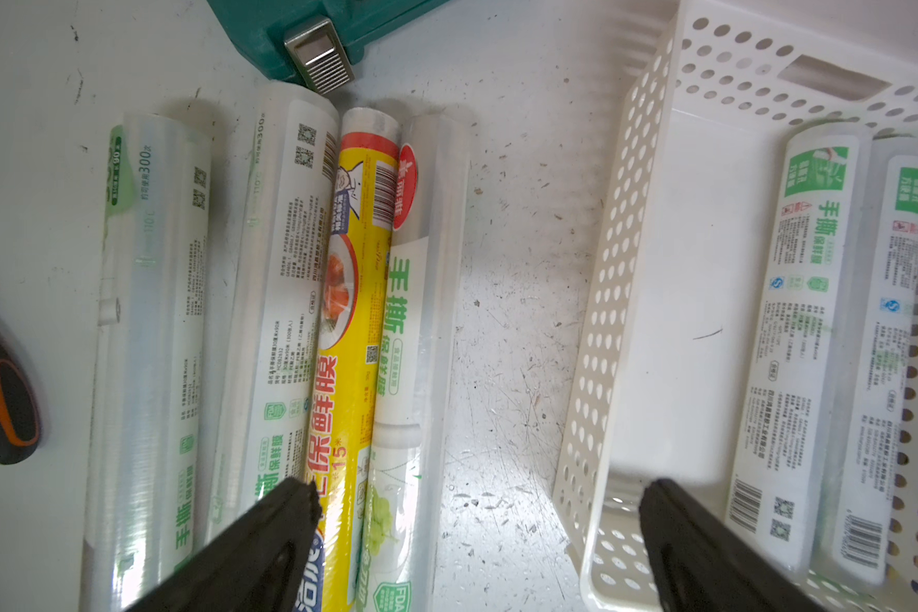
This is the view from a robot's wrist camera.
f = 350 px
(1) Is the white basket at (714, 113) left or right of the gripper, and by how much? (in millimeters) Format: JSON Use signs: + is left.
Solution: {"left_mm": -189}
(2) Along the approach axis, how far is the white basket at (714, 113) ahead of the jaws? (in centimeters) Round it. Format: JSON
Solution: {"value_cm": 25}
